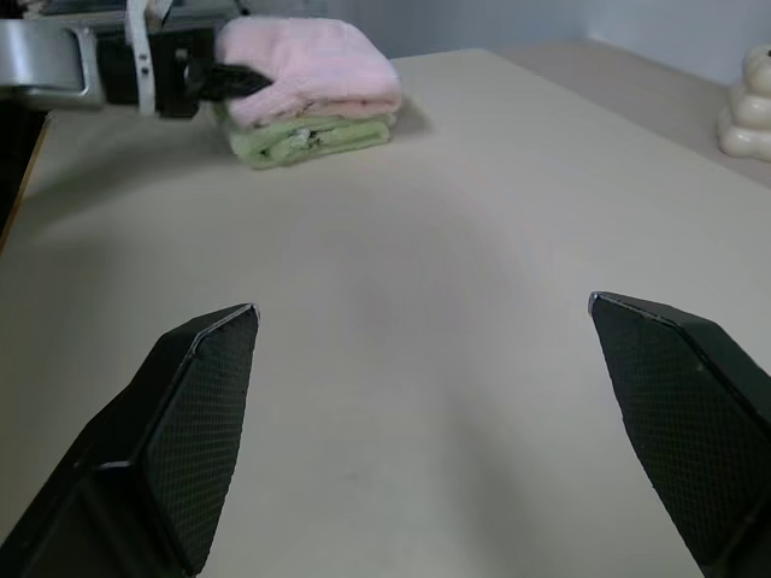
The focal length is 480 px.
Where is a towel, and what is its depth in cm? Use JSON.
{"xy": [301, 139], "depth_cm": 42.8}
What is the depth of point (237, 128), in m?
0.421
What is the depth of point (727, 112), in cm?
45.5
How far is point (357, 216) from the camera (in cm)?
37.1
